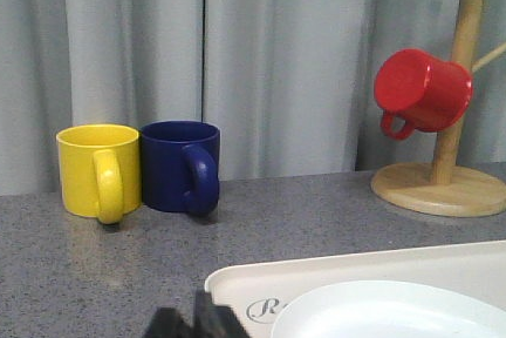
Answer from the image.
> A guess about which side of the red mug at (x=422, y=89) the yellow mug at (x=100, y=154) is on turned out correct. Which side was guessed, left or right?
left
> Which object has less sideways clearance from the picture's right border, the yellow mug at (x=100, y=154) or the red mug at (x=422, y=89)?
the red mug
